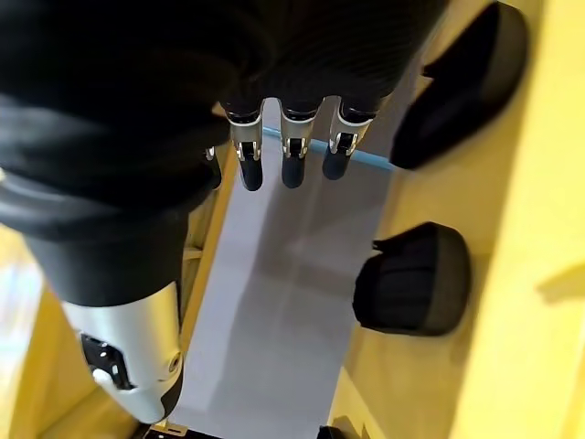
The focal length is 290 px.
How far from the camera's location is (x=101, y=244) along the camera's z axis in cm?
5.2

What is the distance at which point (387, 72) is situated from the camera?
0.264 ft

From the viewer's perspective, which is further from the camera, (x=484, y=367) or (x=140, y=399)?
(x=484, y=367)

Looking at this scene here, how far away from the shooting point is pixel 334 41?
6.6 cm

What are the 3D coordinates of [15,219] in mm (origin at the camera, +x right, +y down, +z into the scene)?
(-44, -2, 48)

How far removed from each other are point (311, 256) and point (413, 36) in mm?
816

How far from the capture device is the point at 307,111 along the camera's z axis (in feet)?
0.470

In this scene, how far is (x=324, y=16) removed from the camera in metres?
0.061

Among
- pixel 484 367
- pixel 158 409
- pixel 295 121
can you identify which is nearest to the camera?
pixel 158 409

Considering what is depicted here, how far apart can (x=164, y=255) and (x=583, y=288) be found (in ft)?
0.932

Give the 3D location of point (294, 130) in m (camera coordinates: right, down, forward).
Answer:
(0.009, -0.058, 0.163)

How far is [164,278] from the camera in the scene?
0.213 ft

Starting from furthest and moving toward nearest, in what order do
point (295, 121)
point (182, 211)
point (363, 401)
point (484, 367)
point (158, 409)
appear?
point (363, 401), point (484, 367), point (295, 121), point (158, 409), point (182, 211)

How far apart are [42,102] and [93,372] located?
0.061 m

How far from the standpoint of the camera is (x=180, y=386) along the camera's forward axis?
0.086 meters

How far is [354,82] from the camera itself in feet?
0.272

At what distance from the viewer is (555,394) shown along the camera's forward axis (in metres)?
0.206

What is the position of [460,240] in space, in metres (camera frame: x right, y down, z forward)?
(0.223, 0.008, 0.357)

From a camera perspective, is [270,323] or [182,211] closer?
[182,211]

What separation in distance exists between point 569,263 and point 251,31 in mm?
291

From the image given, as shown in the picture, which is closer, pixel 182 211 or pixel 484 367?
pixel 182 211

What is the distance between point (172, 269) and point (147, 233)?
1.4 cm
